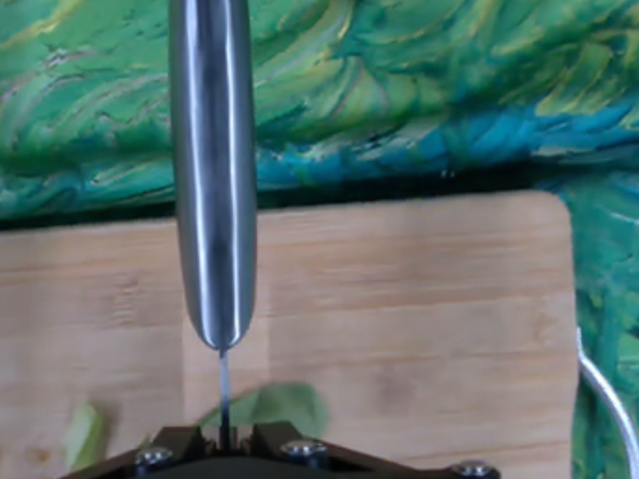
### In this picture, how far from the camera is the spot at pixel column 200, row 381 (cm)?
About 30.7 centimeters.

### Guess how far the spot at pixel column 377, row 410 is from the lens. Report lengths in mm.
About 317 millimeters.

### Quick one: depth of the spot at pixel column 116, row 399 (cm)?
About 30.4 centimeters.

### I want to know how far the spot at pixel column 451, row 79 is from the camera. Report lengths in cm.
About 32.5 centimeters.

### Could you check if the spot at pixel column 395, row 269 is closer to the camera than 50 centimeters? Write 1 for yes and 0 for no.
1

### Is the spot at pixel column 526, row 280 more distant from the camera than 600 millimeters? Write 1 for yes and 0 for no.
0

